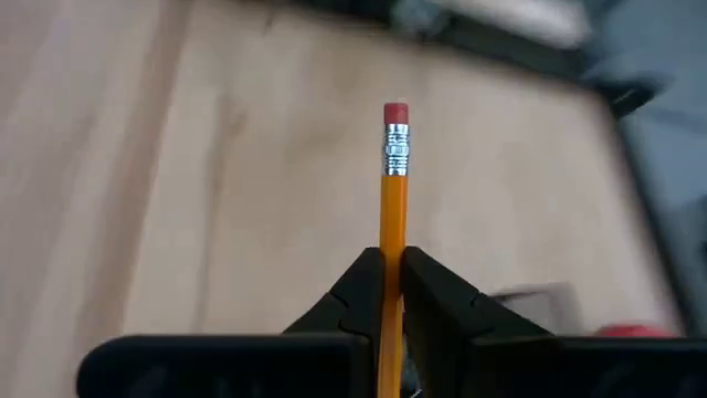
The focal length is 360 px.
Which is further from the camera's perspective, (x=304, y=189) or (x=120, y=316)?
(x=304, y=189)

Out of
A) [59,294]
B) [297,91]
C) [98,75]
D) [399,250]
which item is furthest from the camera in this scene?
[297,91]

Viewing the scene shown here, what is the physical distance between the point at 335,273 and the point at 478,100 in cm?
26.1

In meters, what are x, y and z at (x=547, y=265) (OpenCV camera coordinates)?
(0.192, 0.064, 0.354)

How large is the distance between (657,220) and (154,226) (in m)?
0.537

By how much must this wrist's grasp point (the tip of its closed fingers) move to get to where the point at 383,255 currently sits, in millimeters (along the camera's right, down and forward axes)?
(-2, -4, -10)

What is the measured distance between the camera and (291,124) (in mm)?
305

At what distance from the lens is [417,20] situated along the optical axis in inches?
15.30

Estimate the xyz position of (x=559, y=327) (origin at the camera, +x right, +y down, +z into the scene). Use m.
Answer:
(0.192, 0.118, 0.333)

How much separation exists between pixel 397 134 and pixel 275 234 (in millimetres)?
189

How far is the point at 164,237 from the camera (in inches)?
9.49

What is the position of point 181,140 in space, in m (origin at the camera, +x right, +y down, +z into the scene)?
(-0.129, -0.045, 0.268)

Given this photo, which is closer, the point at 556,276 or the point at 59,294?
the point at 59,294

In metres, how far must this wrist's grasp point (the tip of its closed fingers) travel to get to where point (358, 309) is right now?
0.043

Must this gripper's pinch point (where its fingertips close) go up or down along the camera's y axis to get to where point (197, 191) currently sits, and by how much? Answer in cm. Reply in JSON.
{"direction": "up", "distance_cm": 2.5}

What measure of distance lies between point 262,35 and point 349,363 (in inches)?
13.61

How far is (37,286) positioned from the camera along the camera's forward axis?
0.683 ft

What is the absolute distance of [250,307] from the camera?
9.65 inches

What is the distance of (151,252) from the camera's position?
0.772ft

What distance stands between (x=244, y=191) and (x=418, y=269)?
0.692 ft

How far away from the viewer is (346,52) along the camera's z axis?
355 mm

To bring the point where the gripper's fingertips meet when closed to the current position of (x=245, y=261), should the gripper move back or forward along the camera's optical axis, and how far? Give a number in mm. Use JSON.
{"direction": "forward", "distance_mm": 145}

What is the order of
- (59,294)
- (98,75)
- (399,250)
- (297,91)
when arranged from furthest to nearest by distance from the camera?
(297,91)
(98,75)
(59,294)
(399,250)

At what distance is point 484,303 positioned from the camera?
0.068 m

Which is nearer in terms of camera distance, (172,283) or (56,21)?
(172,283)

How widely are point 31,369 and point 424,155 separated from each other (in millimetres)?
318

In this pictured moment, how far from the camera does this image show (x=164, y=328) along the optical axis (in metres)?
0.223
